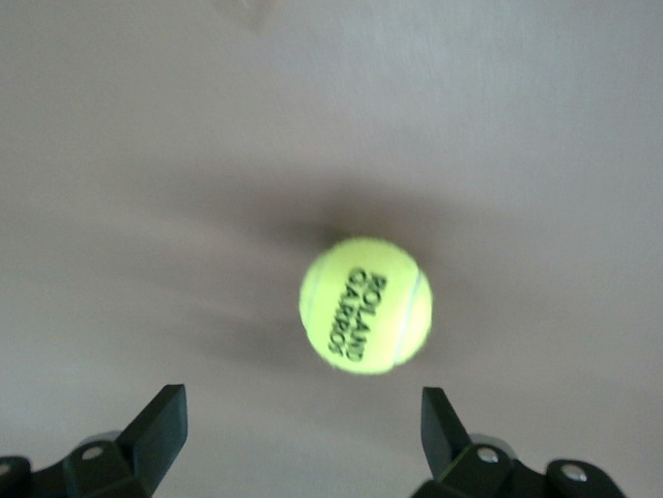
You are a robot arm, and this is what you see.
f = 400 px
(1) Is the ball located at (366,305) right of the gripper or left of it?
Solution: Right
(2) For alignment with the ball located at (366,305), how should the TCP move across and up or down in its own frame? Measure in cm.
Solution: Right 2.6 centimetres; up 3.1 centimetres
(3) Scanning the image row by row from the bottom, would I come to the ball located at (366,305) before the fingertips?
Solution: No
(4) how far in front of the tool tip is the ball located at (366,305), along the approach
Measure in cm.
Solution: Approx. 2.7 centimetres
